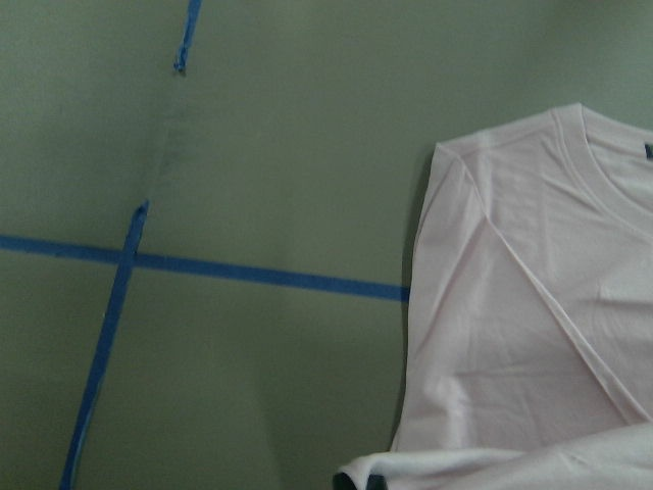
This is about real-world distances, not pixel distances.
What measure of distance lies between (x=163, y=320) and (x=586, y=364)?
269 mm

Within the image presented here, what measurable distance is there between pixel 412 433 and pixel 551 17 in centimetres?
33.8

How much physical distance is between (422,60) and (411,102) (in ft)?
0.129

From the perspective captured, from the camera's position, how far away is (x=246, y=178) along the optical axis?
34.1 centimetres

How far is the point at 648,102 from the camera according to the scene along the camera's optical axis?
0.355m

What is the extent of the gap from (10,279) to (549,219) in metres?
0.369

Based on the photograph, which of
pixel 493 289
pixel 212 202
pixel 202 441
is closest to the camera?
pixel 202 441

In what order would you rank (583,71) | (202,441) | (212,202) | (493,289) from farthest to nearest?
1. (583,71)
2. (212,202)
3. (493,289)
4. (202,441)

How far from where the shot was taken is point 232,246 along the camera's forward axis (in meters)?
0.325

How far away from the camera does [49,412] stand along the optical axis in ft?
0.961

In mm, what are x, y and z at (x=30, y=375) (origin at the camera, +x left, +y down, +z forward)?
(188, 81, 300)

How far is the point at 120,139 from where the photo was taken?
13.87 inches

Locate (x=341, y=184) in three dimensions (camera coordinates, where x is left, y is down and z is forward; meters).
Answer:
(-0.010, -0.045, 0.338)

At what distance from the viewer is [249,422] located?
0.949 feet

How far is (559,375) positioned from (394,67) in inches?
9.77

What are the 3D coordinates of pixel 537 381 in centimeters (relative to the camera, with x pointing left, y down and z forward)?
(-12.9, 8.2, 29.2)

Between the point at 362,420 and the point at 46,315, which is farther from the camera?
the point at 46,315

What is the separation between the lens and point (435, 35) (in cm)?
37.7

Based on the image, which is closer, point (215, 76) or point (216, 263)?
point (216, 263)

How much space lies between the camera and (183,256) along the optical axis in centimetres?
32.3

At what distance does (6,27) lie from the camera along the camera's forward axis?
1.270 feet

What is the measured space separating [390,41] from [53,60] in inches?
10.54
